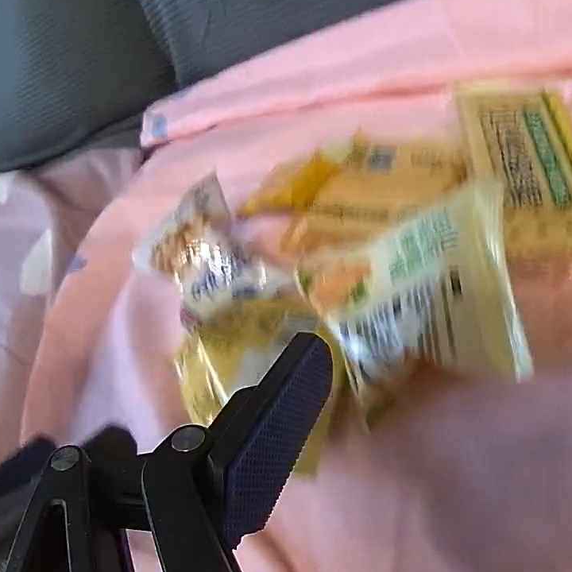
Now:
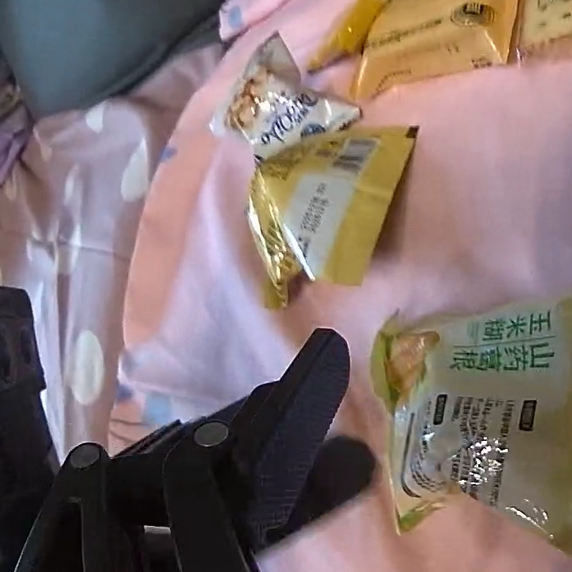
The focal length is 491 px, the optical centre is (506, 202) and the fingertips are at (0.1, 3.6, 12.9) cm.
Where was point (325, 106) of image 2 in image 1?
[259, 268]
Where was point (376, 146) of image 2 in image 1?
[319, 327]
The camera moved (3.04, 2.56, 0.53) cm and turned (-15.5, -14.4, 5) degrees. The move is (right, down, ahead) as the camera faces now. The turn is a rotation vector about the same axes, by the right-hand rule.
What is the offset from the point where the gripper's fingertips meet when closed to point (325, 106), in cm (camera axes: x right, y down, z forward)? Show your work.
In image 1: (259, 268)
Lens distortion: too large to triangulate
Depth ≈ 23.2 cm
Right of the camera ≈ -9.1 cm
Down from the camera ≈ -4.8 cm
From the fingertips = (right, down, depth) - fingertips = (-9.1, -4.8, 23.2) - (0.1, 3.6, 12.9) = (-9.2, -8.4, 10.3) cm
If I closed now, would that point be between the fingertips? no
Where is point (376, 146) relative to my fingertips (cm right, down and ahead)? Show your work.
In image 1: (319, 327)
Lens distortion: too large to triangulate
Depth ≈ 20.5 cm
Right of the camera ≈ -5.6 cm
Down from the camera ≈ -2.4 cm
From the fingertips = (right, down, depth) - fingertips = (-5.6, -2.4, 20.5) - (0.1, 3.6, 12.9) = (-5.7, -6.0, 7.6) cm
If I closed now, would that point be between the fingertips? no
